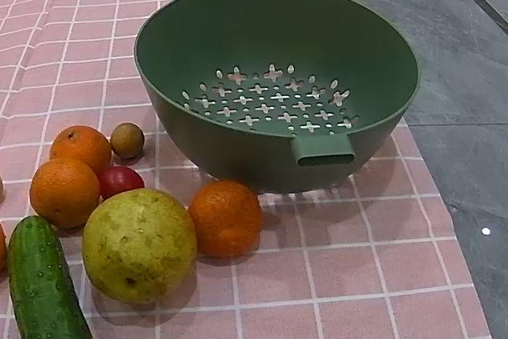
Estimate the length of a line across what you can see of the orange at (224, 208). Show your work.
Physical size ≈ 4.7 cm
Opposite edges: (218, 181), (236, 258)
Size in the image = √((236 - 218)² + (258 - 181)²) = 79 px
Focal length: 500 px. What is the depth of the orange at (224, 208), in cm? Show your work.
Distance from the camera = focal length · physical size / size in the image = 500 · 4.7 / 79 = 29.7 cm
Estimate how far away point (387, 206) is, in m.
0.330
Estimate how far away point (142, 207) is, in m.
0.260
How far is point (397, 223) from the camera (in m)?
0.320
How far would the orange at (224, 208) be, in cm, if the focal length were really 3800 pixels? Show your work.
Distance from the camera = focal length · physical size / size in the image = 3800 · 4.7 / 79 = 226.1 cm
